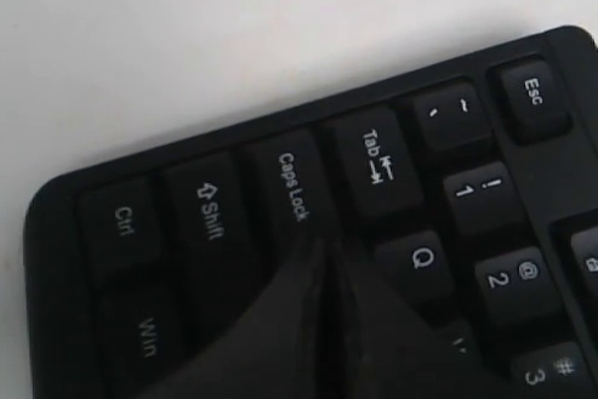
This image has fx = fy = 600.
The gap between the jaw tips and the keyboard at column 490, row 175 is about 4.6 cm.
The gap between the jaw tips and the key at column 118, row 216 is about 5.0 cm.
